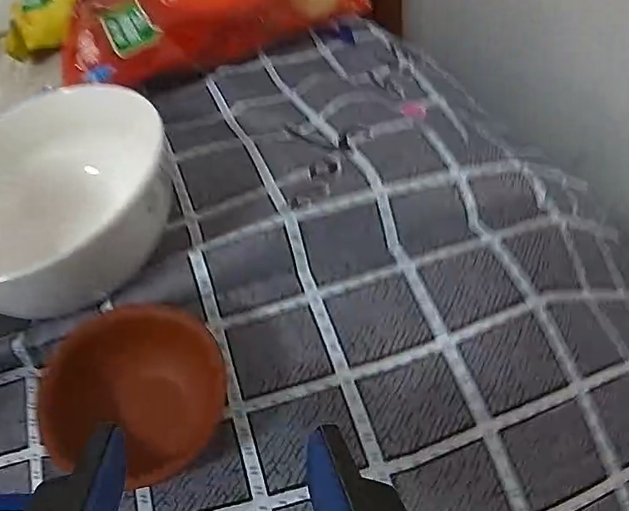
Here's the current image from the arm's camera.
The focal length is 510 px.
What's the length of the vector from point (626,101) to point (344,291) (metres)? 0.250 meters
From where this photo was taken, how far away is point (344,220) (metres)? 0.225 meters
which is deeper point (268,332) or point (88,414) Point (268,332)
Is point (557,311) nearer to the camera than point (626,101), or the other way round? Point (557,311)
